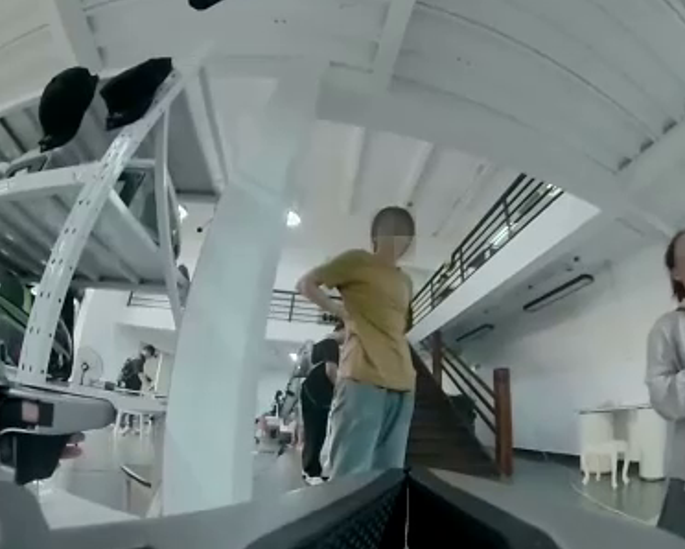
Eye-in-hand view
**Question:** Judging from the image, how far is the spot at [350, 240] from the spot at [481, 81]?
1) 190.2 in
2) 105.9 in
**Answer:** 1) 190.2 in

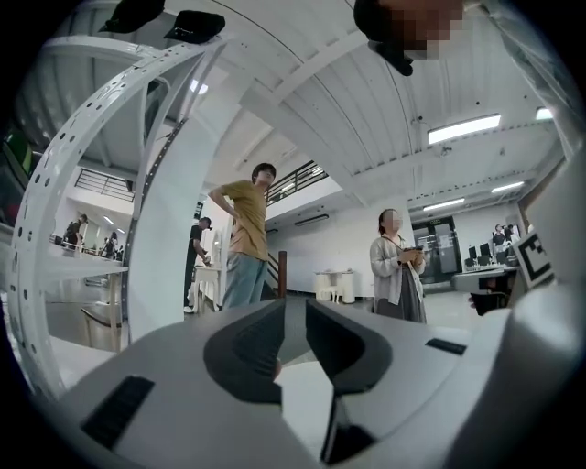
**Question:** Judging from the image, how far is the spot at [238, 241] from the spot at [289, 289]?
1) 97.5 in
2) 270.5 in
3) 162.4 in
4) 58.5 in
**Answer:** 3) 162.4 in

